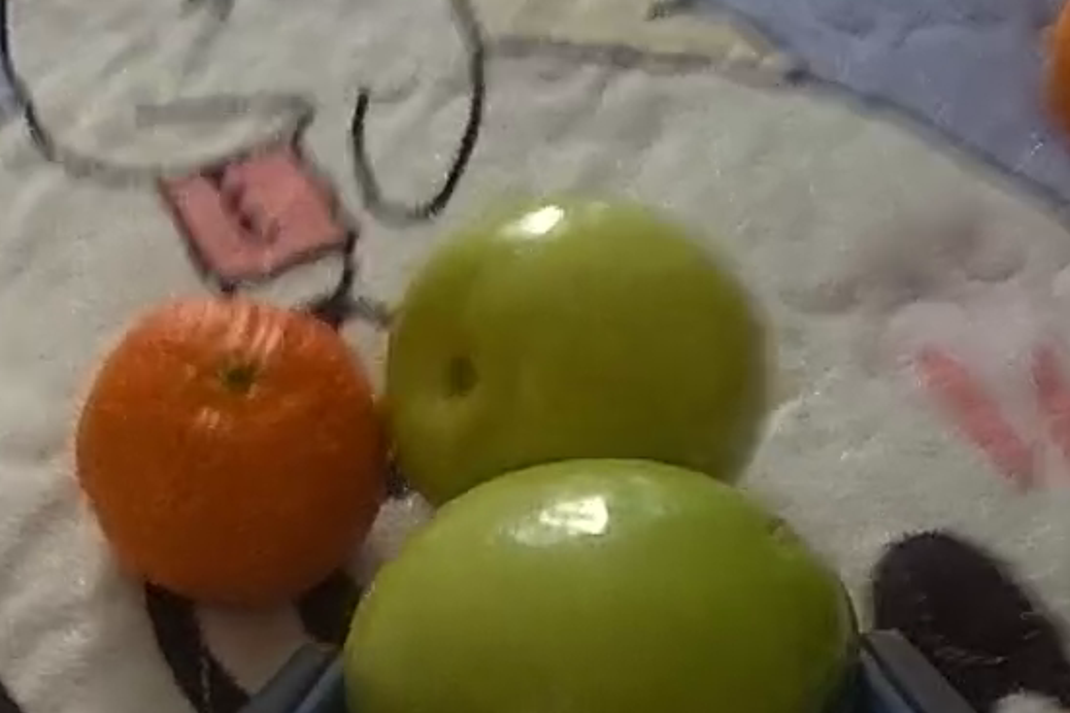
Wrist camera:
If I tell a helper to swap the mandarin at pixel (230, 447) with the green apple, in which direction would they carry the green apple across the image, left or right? Left
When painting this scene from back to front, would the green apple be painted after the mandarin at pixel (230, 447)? Yes
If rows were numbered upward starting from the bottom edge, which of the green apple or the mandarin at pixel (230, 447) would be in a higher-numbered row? The mandarin
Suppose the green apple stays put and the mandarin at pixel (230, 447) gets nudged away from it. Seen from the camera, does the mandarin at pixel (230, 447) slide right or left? Left
